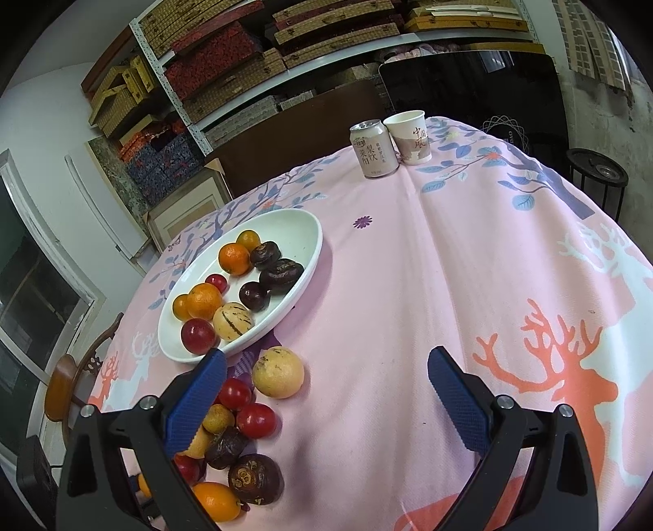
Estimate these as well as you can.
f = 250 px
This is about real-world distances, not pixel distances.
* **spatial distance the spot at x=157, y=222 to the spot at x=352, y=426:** 1564mm.
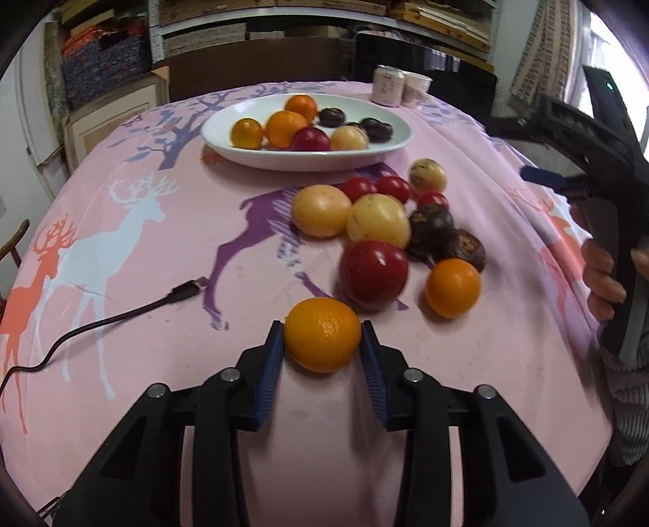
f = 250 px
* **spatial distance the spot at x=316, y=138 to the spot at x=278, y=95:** 219mm.
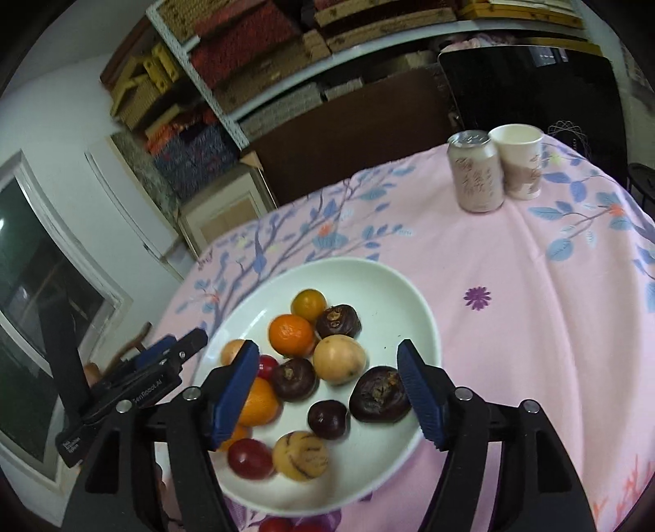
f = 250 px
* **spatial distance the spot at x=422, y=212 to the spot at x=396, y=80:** 776mm.
